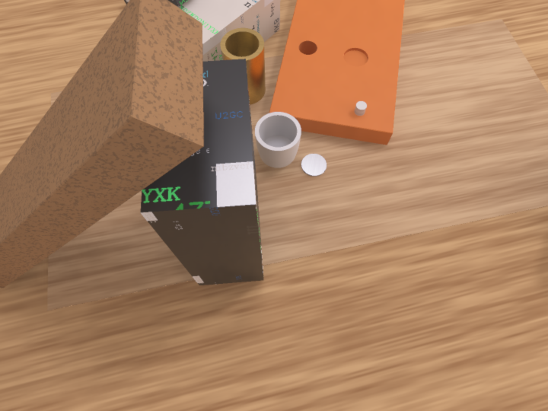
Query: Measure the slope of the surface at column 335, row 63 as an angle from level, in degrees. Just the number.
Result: 0
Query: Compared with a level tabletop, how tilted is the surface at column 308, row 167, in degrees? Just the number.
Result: 0
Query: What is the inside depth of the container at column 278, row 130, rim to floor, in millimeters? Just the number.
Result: 26
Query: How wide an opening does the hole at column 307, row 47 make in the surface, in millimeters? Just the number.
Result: 17
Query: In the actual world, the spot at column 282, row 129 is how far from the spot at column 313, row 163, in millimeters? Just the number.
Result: 39
